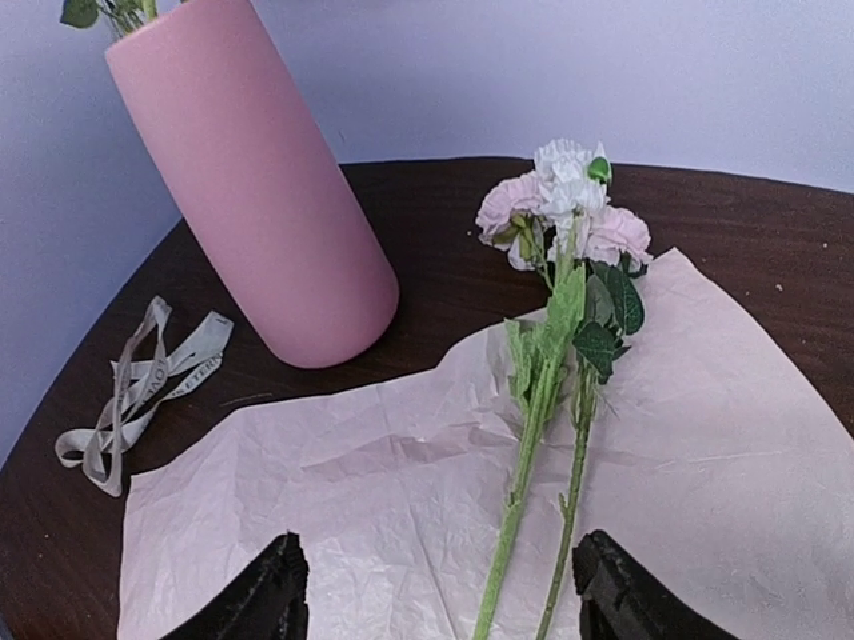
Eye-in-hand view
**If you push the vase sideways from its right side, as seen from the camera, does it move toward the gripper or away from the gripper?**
Away from the gripper.

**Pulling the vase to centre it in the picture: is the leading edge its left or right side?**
Right.

